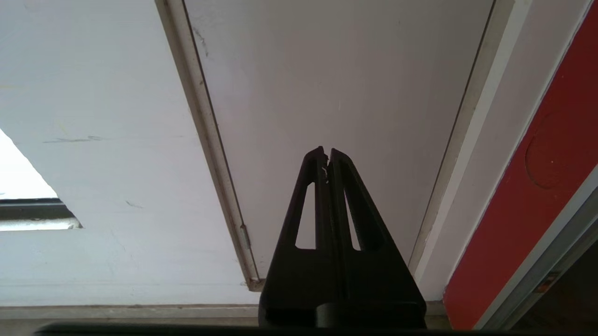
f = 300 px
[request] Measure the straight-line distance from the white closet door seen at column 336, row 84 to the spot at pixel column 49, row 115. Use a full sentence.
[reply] distance from the white closet door seen at column 336, row 84 to the spot at pixel column 49, row 115 is roughly 0.561 metres
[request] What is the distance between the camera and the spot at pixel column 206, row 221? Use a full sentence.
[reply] From the viewpoint of this photo, the spot at pixel column 206, row 221 is 0.784 metres away.
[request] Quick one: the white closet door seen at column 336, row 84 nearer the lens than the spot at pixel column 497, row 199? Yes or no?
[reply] yes
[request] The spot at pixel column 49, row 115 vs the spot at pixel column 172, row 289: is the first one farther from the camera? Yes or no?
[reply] no
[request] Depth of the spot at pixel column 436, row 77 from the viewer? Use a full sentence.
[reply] Relative to the camera, the spot at pixel column 436, row 77 sits at a depth of 0.556 metres.
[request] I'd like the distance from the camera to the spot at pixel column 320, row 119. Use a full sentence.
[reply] The photo places the spot at pixel column 320, row 119 at a depth of 0.616 metres.
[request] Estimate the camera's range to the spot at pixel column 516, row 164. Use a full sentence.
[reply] Measured from the camera, the spot at pixel column 516, row 164 is 0.608 metres away.
